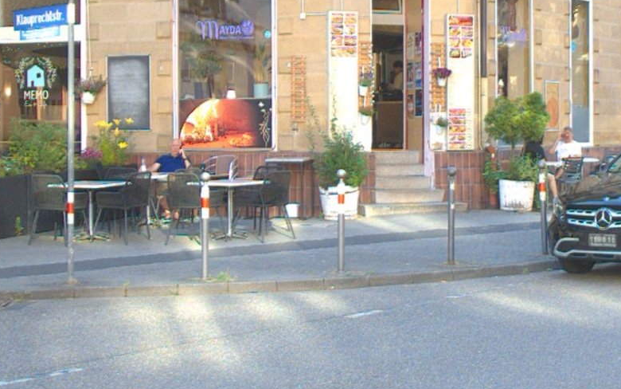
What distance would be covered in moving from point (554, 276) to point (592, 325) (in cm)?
385

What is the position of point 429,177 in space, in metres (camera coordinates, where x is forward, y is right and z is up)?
(20.75, 1.93, 0.27)

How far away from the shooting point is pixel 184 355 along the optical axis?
365 inches

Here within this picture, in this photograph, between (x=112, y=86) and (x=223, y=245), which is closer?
(x=223, y=245)

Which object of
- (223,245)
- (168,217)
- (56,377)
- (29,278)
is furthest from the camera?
(168,217)

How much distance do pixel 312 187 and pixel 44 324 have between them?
371 inches

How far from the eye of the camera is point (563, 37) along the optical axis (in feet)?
78.1

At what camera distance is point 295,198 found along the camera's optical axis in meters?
20.3

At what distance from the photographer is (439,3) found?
68.1 ft

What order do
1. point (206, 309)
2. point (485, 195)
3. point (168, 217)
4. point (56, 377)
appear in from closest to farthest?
point (56, 377)
point (206, 309)
point (168, 217)
point (485, 195)

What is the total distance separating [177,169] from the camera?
19.9 metres

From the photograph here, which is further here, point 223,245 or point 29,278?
point 223,245

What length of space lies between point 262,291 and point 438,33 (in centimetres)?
874

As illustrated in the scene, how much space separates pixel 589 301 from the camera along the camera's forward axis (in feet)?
37.8

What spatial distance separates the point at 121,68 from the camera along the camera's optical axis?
21.3 meters

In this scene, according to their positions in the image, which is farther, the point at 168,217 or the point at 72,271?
the point at 168,217

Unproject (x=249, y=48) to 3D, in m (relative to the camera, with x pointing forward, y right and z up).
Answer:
(25.78, -1.22, 2.80)

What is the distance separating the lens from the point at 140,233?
59.5 feet

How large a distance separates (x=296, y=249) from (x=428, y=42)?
19.6 ft

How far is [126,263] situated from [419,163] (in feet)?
24.5

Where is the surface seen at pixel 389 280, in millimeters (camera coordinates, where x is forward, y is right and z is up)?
(13576, 835, -864)

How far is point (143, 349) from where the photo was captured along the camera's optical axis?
955cm

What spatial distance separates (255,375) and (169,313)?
3.42 meters
